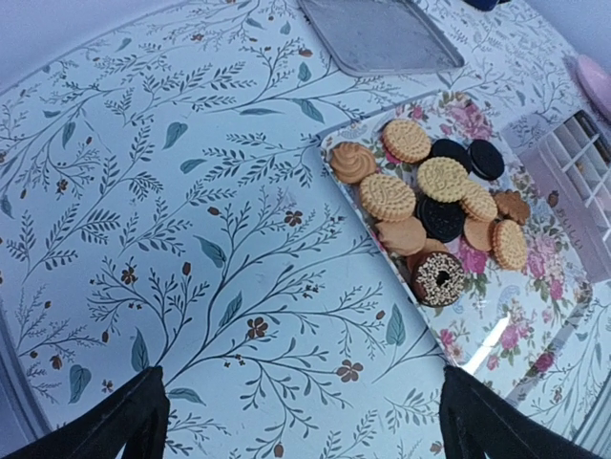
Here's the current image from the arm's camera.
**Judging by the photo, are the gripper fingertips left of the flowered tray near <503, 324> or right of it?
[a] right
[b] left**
[b]

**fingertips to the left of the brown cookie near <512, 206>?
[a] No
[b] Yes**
[b]

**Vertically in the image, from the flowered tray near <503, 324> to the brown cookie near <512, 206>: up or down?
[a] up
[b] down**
[a]

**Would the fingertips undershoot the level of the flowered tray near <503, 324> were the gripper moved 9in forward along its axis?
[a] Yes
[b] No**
[b]

